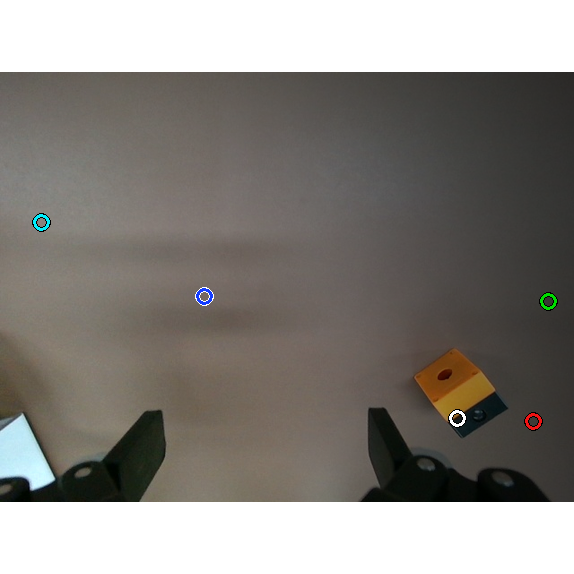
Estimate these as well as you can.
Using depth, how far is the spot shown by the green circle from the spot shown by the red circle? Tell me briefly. Best guess: 0.186 metres.
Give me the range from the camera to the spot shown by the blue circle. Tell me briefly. Somewhere near 0.480 metres.
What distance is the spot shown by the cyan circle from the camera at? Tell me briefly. It's about 0.462 metres away.
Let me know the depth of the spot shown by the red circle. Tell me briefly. 0.512 metres from the camera.
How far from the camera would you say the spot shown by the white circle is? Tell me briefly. It's about 0.431 metres away.
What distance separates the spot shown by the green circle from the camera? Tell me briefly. Maybe 0.468 metres.
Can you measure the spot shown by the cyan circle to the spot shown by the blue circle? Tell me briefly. The distance is about 0.238 metres.
